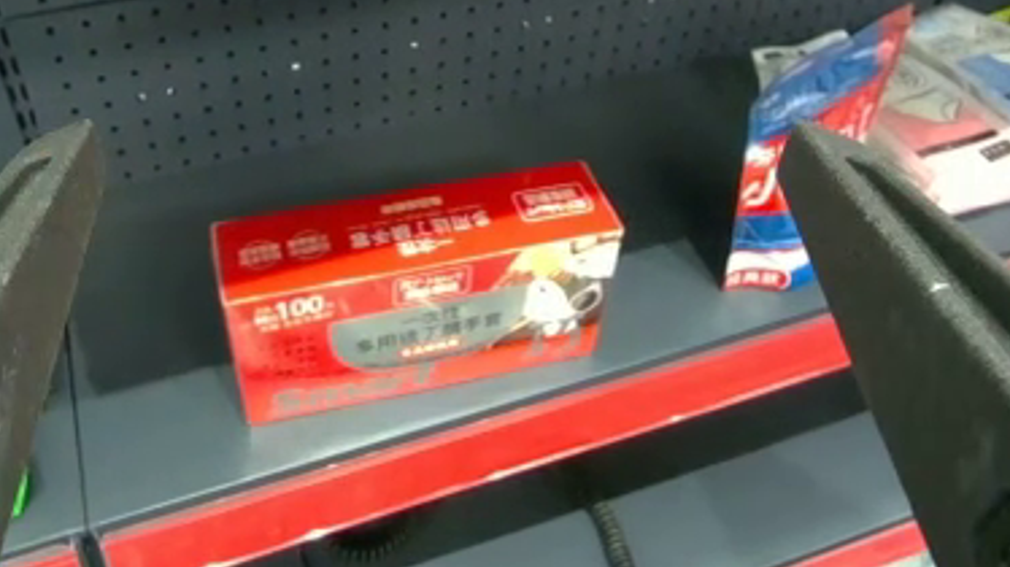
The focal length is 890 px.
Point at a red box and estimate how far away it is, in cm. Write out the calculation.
Pixel: (422, 287)
Opposite edges: (225, 326), (618, 253)
Apparent size = sqrt((618 - 225)^2 + (326 - 253)^2) = 400 px
Physical size: about 23.7 cm
Depth = focal length * physical size / apparent size = 890 * 23.7 / 400 = 52.7 cm
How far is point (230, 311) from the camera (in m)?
0.492
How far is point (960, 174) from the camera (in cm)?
68.3
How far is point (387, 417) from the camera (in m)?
0.573
